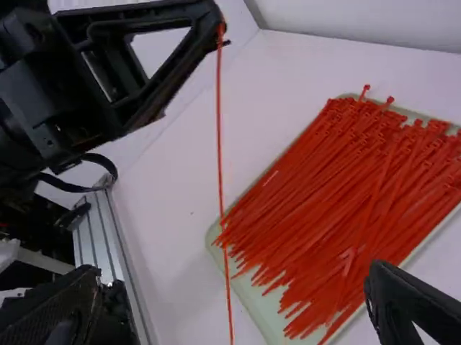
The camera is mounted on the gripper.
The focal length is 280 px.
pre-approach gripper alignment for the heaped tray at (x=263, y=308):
0.042m right and 0.262m down.
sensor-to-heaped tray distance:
0.388m.
